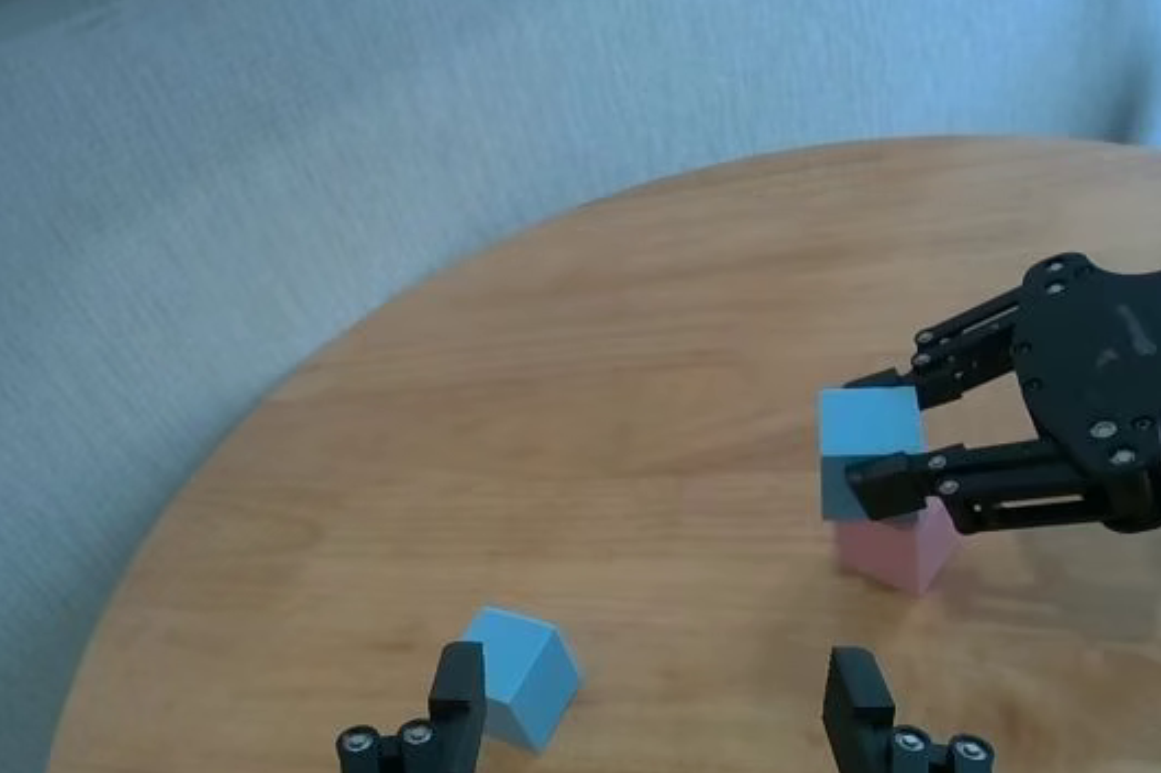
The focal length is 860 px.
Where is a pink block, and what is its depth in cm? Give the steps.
Pixel: (907, 552)
Edge pixels: (842, 566), (957, 538)
Apparent size = sqrt((957 - 842)^2 + (566 - 538)^2) = 118 px
Physical size: about 3.9 cm
Depth = focal length * physical size / apparent size = 860 * 3.9 / 118 = 28.4 cm
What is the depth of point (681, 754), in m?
0.264
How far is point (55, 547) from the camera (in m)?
0.460
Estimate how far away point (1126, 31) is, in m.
1.395
